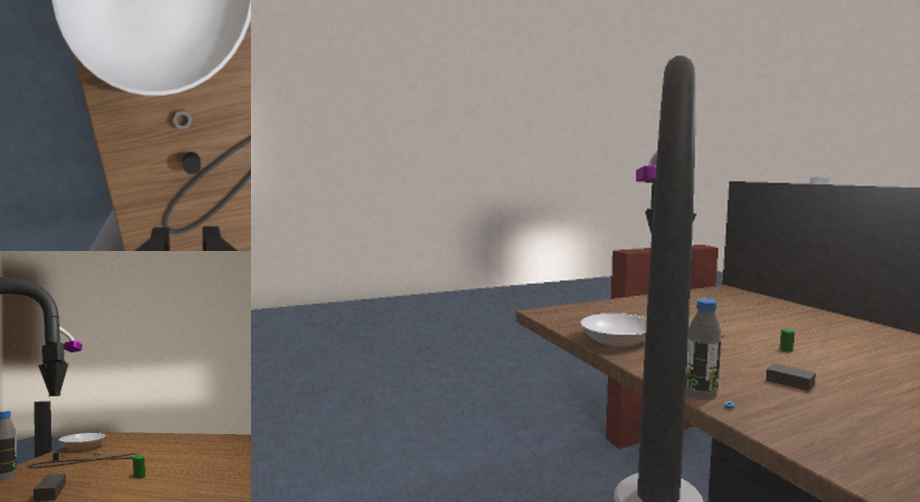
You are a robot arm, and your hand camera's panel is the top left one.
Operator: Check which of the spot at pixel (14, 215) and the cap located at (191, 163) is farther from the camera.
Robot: spot at pixel (14, 215)
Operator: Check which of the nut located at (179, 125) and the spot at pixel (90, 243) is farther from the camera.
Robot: spot at pixel (90, 243)
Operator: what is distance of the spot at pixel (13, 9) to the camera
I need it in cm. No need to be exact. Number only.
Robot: 126
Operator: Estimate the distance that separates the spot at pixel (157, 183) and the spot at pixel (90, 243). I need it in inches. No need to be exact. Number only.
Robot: 42
